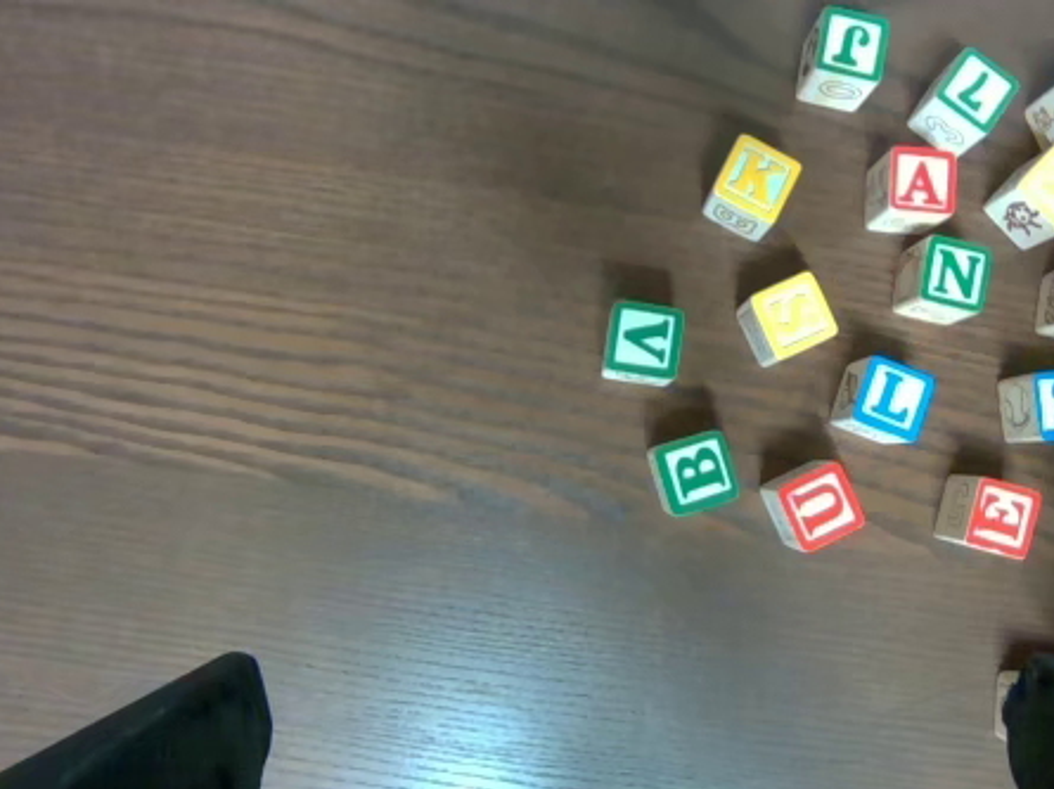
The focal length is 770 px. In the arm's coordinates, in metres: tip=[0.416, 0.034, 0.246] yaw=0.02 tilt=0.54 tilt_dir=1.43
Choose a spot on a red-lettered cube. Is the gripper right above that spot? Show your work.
Red-lettered cube: pixel (811, 501)
Spot straight below the gripper: (574, 545)
Error right in the image ~ 0.097 m
Error up in the image ~ 0.022 m
Image right, in the arm's axes = (cos(yaw), sin(yaw)) = (cos(0.02), sin(0.02)) = (1.000, 0.020)
Image up, in the arm's axes = (-sin(yaw), cos(yaw)) = (-0.020, 1.000)
Move = error right * image right + error up * image up = 0.097 * (1.000, 0.020) + 0.022 * (-0.020, 1.000) = (0.097, 0.024) m
New position = tip + move = (0.416, 0.034) + (0.097, 0.024) = (0.513, 0.058) m
Distance to move = sqrt(0.097**2 + 0.024**2) = 0.100 m
Lined up (within 0.02 m)? 0.100 >= 0.02, so no
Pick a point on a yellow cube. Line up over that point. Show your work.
Yellow cube: pixel (785, 316)
Spot straight below the gripper: (574, 545)
Error right in the image ~ 0.086 m
Error up in the image ~ 0.099 m
Image right, in the arm's axes = (cos(yaw), sin(yaw)) = (cos(0.02), sin(0.02)) = (1.000, 0.020)
Image up, in the arm's axes = (-sin(yaw), cos(yaw)) = (-0.020, 1.000)
Move = error right * image right + error up * image up = 0.086 * (1.000, 0.020) + 0.099 * (-0.020, 1.000) = (0.084, 0.101) m
New position = tip + move = (0.416, 0.034) + (0.084, 0.101) = (0.500, 0.135) m
Distance to move = sqrt(0.084**2 + 0.101**2) = 0.131 m
Lined up already (within 0.02 m)? 0.131 >= 0.02, so no
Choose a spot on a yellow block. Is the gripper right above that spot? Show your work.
Yellow block: pixel (759, 174)
Spot straight below the gripper: (574, 545)
Error right in the image ~ 0.074 m
Error up in the image ~ 0.161 m
Image right, in the arm's axes = (cos(yaw), sin(yaw)) = (cos(0.02), sin(0.02)) = (1.000, 0.020)
Image up, in the arm's axes = (-sin(yaw), cos(yaw)) = (-0.020, 1.000)
Move = error right * image right + error up * image up = 0.074 * (1.000, 0.020) + 0.161 * (-0.020, 1.000) = (0.071, 0.162) m
New position = tip + move = (0.416, 0.034) + (0.071, 0.162) = (0.487, 0.196) m
Distance to move = sqrt(0.071**2 + 0.162**2) = 0.177 m
Lined up (within 0.02 m)? 0.177 >= 0.02, so no
